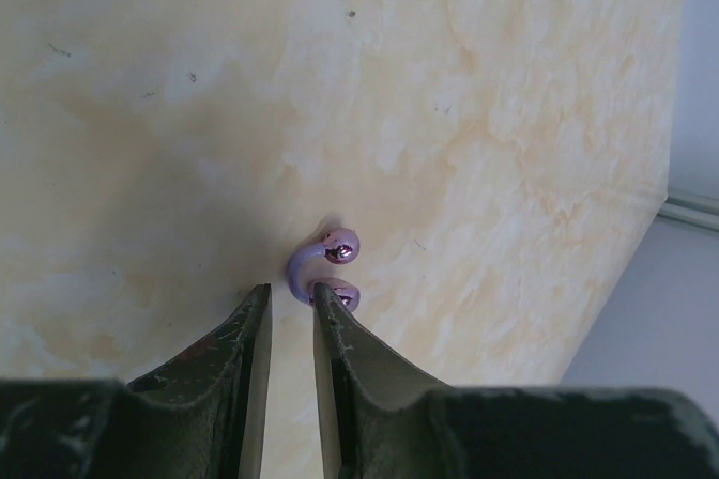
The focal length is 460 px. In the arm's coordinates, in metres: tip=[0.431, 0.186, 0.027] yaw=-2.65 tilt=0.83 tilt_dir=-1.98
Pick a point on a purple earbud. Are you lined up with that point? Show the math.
Purple earbud: pixel (338, 244)
Spot straight below the gripper: (280, 282)
Gap right in the picture ≈ 0.021 m
Gap up in the picture ≈ 0.010 m
Picture right, in the arm's axes = (cos(yaw), sin(yaw)) = (cos(-2.65), sin(-2.65)) = (-0.882, -0.472)
Picture up, in the arm's axes = (-sin(yaw), cos(yaw)) = (0.472, -0.882)
Move = gap right × picture right + gap up × picture up = 0.021 × (-0.882, -0.472) + 0.010 × (0.472, -0.882) = (-0.014, -0.019) m
New position = tip + move = (0.431, 0.186) + (-0.014, -0.019) = (0.417, 0.167) m
Distance to move = √((-0.014)² + (-0.019)²) = 0.024 m
Lined up (within 0.02 m)? 0.024 ≥ 0.02, so no
